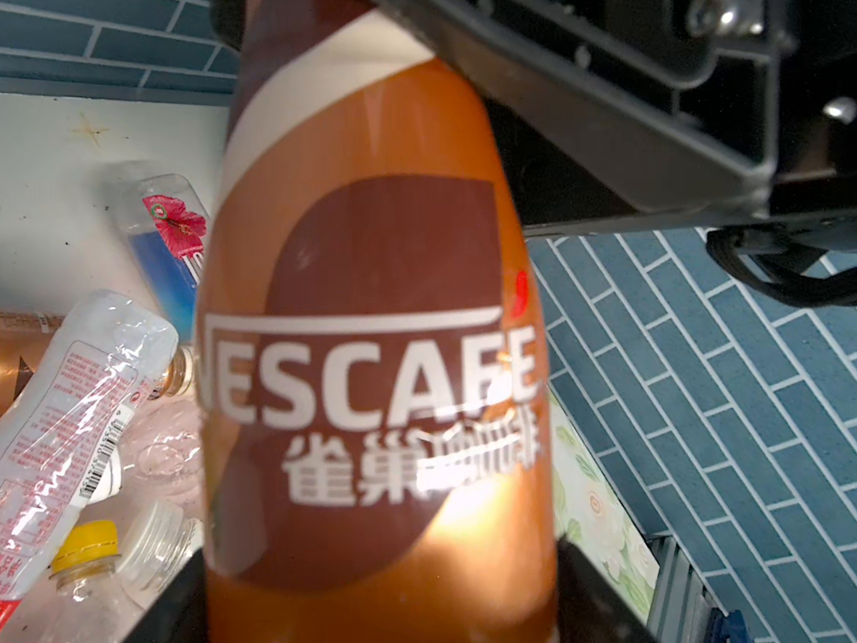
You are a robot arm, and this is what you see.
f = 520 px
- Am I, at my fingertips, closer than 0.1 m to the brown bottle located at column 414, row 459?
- Yes
